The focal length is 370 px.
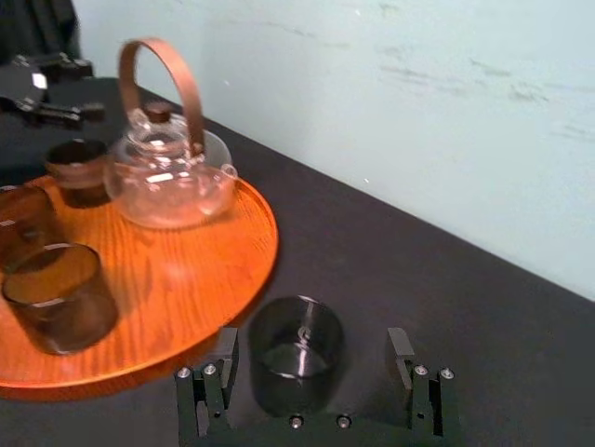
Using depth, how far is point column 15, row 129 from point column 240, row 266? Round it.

Taking depth into account, point column 15, row 129 and point column 240, row 266 are 20 inches apart.

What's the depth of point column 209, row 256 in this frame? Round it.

The camera is separated from point column 209, row 256 by 15 inches.

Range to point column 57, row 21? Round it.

In this image, the depth of point column 57, row 21 is roughly 35 inches.

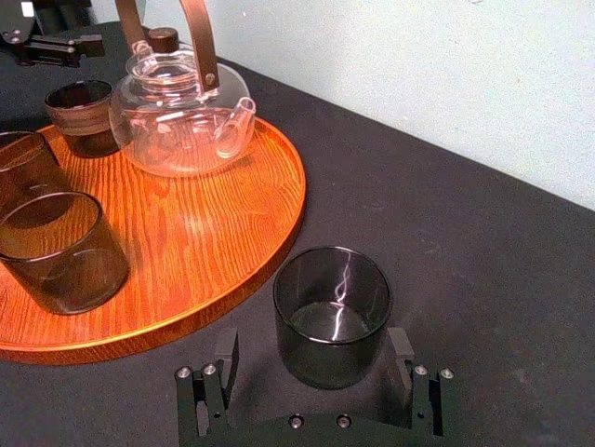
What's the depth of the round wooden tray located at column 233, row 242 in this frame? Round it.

The range from the camera to the round wooden tray located at column 233, row 242 is 12 inches.

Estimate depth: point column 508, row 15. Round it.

Relative to the camera, point column 508, row 15 sits at a depth of 12 inches.

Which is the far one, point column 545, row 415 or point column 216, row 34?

Depth comparison of point column 545, row 415 and point column 216, row 34: the farther is point column 216, row 34.

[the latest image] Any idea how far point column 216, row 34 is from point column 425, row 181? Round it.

The distance from point column 216, row 34 to point column 425, row 181 is 18 inches.

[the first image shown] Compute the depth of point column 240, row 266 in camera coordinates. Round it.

Along the camera's viewing axis, point column 240, row 266 is 14 inches out.

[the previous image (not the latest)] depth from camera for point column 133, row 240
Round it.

The distance between the lens and point column 133, row 240 is 15 inches.

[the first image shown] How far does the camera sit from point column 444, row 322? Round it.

From where the picture was taken, point column 444, row 322 is about 13 inches away.

